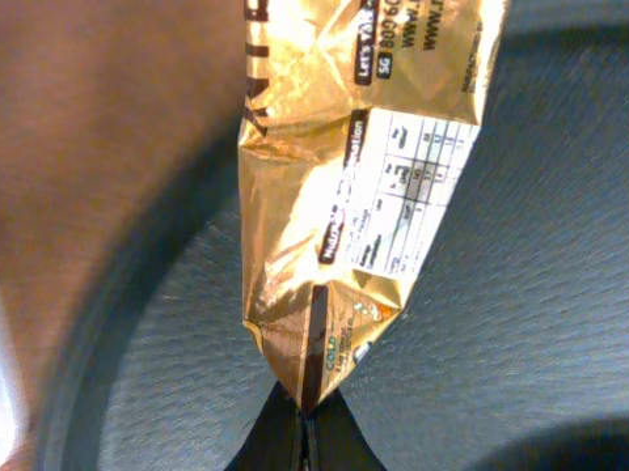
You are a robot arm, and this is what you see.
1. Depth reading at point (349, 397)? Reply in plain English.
Around 14.9 cm.
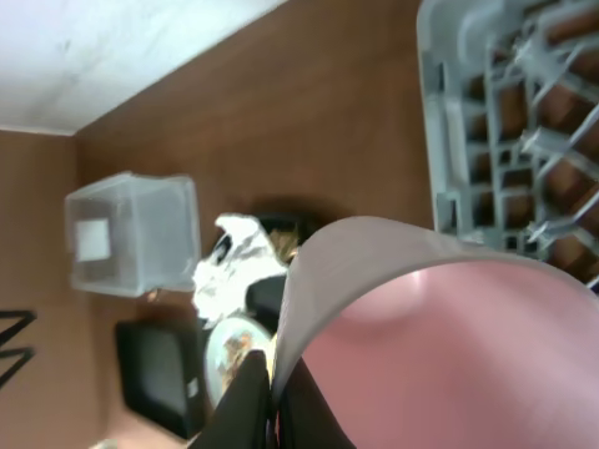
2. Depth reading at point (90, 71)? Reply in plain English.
Around 63.3 cm.
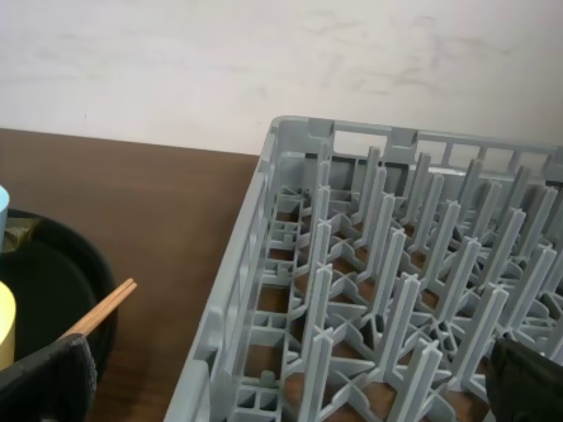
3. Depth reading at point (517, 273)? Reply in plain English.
Around 38.5 cm.
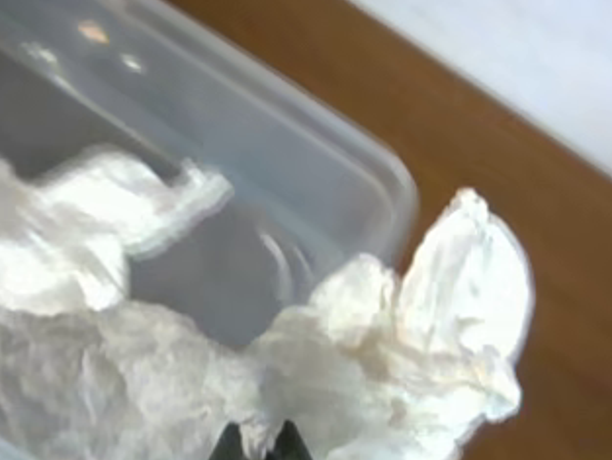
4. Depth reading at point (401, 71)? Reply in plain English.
Around 45.0 cm.
